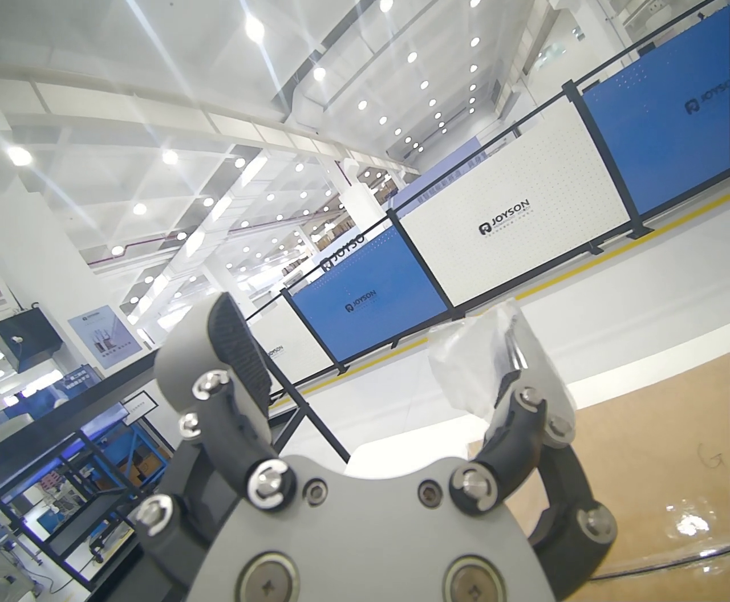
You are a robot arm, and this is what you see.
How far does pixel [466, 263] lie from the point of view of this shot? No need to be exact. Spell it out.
Two hundred thirty-seven centimetres.
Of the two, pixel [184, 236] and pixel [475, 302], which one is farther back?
Pixel [184, 236].
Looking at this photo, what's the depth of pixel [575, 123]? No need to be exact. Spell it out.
One hundred seventy-four centimetres.
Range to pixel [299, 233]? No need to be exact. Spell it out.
Five hundred two centimetres.
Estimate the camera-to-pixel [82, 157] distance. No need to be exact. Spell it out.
Three hundred eighteen centimetres.
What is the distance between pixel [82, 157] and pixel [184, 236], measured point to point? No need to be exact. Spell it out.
One hundred sixty-four centimetres.
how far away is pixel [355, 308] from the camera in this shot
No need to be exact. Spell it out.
Two hundred eighty-seven centimetres.
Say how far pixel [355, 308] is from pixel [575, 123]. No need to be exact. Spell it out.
Two hundred thirty-one centimetres.
